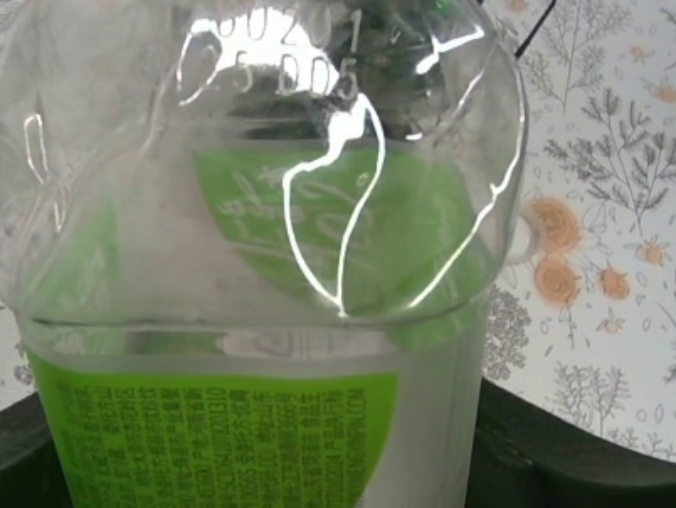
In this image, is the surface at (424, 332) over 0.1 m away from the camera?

nope

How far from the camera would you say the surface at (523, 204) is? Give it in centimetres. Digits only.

46.0

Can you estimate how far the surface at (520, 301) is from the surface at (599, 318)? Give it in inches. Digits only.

2.0

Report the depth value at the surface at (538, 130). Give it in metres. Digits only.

0.488

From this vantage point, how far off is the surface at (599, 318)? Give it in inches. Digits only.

17.1

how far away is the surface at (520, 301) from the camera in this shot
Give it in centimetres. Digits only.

43.1

